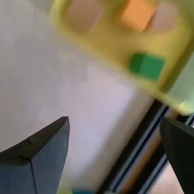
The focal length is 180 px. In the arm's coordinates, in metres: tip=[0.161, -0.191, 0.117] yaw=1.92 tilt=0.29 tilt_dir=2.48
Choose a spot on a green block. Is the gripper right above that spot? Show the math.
Green block: pixel (146, 65)
Spot straight below the gripper: (81, 92)
Offset right in the picture: about 0.074 m
Offset up in the picture: about 0.036 m
Picture right, in the arm's axes = (cos(yaw), sin(yaw)) = (cos(1.92), sin(1.92)) = (-0.342, 0.940)
Picture up, in the arm's axes = (-sin(yaw), cos(yaw)) = (-0.940, -0.342)
Move = offset right * picture right + offset up * picture up = 0.074 * (-0.342, 0.940) + 0.036 * (-0.940, -0.342) = (-0.059, 0.057) m
Target = tip + move = (0.161, -0.191) + (-0.059, 0.057) = (0.102, -0.134) m
Length of the move = sqrt((-0.059)^2 + 0.057^2) = 0.082 m
Lined up (within 0.02 m)? 0.082 >= 0.02, so no
